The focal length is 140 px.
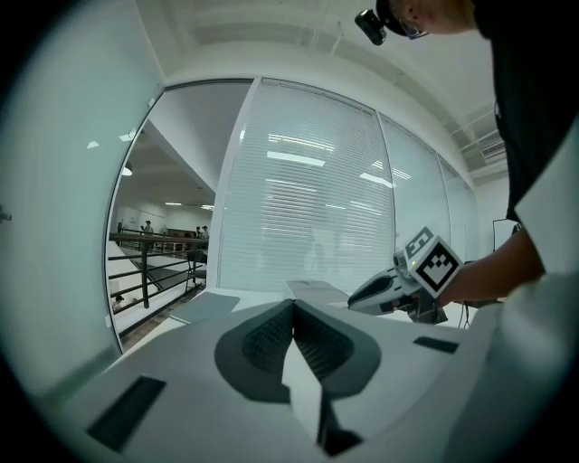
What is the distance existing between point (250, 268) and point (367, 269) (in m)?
0.670

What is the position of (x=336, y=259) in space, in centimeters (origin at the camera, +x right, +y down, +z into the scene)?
(25.6, 15.0, 71.2)

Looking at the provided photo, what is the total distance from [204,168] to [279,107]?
2074 millimetres

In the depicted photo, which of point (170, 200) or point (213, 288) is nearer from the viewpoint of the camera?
point (213, 288)

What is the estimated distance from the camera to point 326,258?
2.305 ft

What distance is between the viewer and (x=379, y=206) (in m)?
0.788

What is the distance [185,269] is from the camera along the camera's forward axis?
2.490 m

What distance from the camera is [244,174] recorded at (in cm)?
66.4

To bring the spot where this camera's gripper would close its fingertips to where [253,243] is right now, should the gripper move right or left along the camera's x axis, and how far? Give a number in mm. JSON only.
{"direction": "left", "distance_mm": 183}

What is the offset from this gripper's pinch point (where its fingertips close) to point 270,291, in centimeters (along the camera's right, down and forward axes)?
(-10.6, 24.5, 53.1)

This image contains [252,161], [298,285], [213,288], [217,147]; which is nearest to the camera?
[298,285]

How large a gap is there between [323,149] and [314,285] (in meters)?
0.768

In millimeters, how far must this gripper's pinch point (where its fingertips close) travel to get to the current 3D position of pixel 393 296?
173

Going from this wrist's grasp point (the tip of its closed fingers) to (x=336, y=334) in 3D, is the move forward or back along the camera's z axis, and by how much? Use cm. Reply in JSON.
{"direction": "back", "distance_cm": 5.0}

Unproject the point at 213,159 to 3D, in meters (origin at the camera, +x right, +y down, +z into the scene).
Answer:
(-1.536, -1.460, 2.371)

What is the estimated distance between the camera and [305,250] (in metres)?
0.687

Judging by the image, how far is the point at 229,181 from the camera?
2.104 ft

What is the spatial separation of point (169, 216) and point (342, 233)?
3.970 meters

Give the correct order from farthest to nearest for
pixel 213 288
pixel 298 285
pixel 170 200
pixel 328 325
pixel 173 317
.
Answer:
pixel 170 200 → pixel 213 288 → pixel 298 285 → pixel 173 317 → pixel 328 325

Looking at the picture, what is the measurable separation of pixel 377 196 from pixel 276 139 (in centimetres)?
72.9

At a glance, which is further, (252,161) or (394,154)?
(394,154)

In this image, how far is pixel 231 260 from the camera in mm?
622

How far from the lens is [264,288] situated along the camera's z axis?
639mm

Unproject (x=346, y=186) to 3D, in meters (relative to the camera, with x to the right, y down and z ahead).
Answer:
(0.333, -0.267, 0.757)

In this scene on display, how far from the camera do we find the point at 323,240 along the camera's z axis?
707 mm

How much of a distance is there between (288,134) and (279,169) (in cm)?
26.3

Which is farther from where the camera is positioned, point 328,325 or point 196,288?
point 196,288
